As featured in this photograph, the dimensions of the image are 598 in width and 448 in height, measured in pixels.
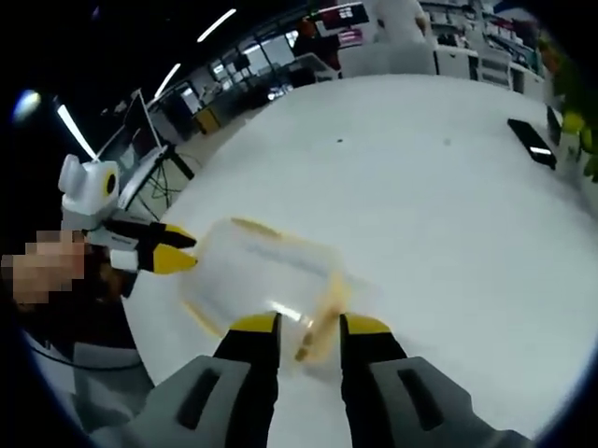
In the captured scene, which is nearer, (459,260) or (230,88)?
(459,260)

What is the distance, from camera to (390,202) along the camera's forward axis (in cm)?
23.8

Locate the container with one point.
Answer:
(266,280)

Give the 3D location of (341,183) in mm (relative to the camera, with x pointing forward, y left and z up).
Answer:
(289, -51, 65)

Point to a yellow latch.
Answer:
(322, 322)

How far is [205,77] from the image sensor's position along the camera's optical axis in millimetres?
3434

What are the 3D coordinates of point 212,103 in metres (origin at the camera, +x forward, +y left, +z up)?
(3.723, 2.305, 3.010)

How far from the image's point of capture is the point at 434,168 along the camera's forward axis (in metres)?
0.241

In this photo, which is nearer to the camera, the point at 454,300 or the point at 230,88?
the point at 454,300

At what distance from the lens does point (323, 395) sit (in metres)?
0.135

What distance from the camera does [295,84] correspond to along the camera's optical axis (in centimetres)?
346.8

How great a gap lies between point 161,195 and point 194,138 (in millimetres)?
4368

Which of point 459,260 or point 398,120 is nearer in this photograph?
point 459,260

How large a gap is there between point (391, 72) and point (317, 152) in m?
0.692

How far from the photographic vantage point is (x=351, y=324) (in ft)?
0.313

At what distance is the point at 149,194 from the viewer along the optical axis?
2.451 ft

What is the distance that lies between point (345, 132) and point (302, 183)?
0.166m

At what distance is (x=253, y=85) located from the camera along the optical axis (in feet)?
12.293

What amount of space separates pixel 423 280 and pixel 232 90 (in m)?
5.252
